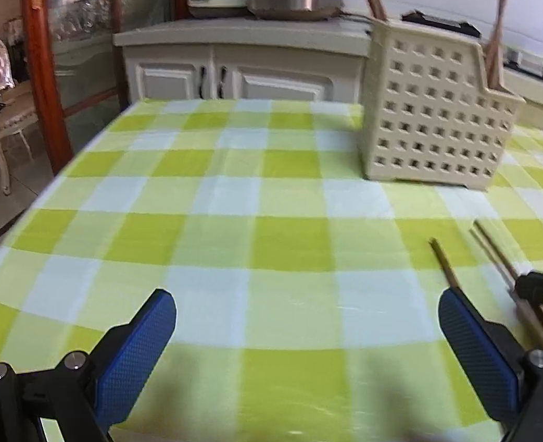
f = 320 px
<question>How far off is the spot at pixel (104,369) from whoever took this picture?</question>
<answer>7.2 centimetres.</answer>
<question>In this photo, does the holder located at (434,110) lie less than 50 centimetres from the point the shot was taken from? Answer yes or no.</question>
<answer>Yes.</answer>
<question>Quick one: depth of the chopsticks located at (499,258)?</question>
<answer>20.8 centimetres.</answer>
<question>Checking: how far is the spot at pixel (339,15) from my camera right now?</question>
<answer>87.2 centimetres.</answer>
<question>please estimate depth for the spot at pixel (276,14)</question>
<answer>77.3 centimetres.</answer>
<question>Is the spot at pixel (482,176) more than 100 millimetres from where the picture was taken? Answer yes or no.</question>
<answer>Yes.</answer>
